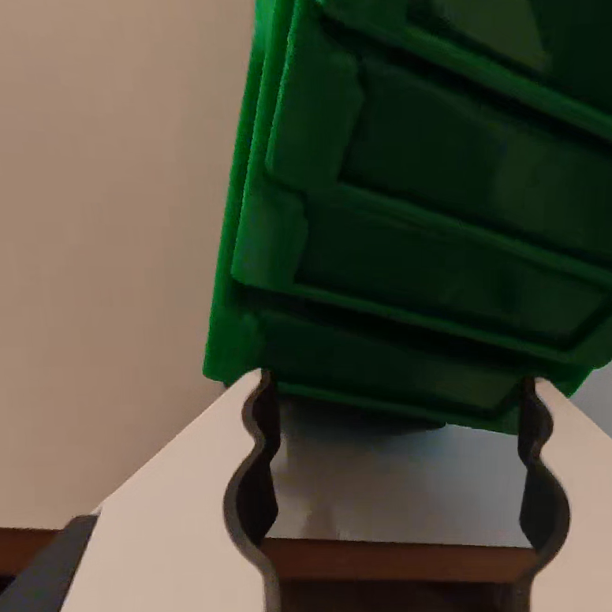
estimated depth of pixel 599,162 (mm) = 116
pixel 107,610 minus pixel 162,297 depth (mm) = -137
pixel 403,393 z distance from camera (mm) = 168
